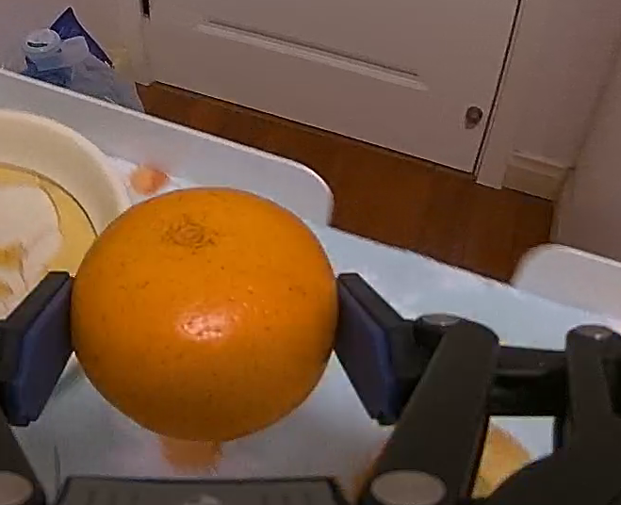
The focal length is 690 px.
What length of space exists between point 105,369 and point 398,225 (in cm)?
130.7

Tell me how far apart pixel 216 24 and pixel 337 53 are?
271 mm

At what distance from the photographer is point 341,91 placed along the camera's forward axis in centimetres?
145.0

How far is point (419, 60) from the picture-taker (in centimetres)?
132.3

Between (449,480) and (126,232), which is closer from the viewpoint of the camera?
(449,480)

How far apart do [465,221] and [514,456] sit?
4.003ft

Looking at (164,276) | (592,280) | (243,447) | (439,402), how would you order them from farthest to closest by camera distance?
1. (592,280)
2. (243,447)
3. (164,276)
4. (439,402)

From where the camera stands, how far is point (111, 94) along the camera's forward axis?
100.1 cm

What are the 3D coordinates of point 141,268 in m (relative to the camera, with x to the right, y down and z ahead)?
(-0.030, 0.003, 0.123)

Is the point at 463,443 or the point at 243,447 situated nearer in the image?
the point at 463,443

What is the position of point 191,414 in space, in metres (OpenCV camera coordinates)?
(-0.020, 0.029, 0.123)

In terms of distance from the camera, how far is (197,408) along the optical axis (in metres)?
0.123

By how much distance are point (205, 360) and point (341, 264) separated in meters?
0.248

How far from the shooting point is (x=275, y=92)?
1.513m

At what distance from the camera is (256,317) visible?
122 millimetres

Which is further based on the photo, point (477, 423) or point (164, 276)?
point (164, 276)

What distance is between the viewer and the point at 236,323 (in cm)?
12.0

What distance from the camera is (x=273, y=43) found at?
1.416 metres

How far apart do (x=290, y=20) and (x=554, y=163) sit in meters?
0.622

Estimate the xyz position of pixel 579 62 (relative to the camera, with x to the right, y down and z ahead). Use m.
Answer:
(0.506, -0.326, 1.202)

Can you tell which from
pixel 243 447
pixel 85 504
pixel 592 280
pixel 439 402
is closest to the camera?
pixel 85 504

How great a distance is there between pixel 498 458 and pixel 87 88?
0.892 metres

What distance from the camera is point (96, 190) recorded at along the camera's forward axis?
1.158ft
